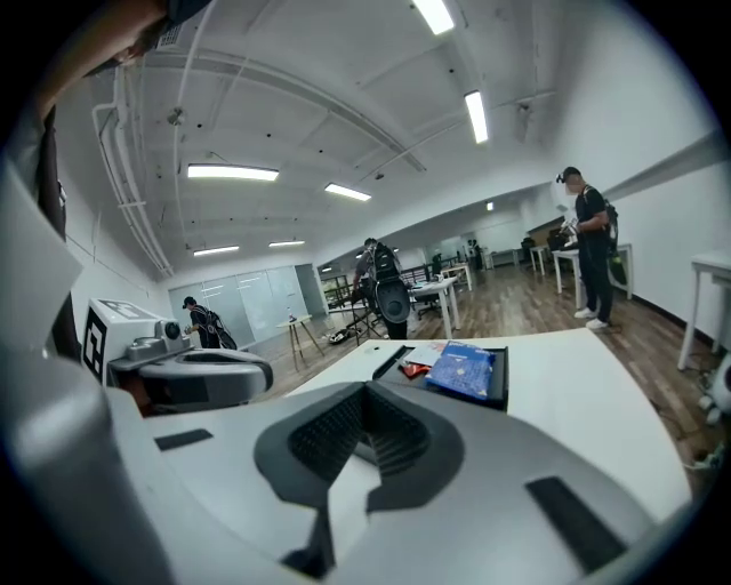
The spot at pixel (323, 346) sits 3.19 m from the camera.
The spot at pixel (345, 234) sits 5.50 m from the camera.
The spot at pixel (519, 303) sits 2.38 m from the camera.
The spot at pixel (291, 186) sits 3.39 m from the camera.
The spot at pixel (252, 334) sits 4.76 m from the camera.
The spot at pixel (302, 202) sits 4.24 m from the camera.
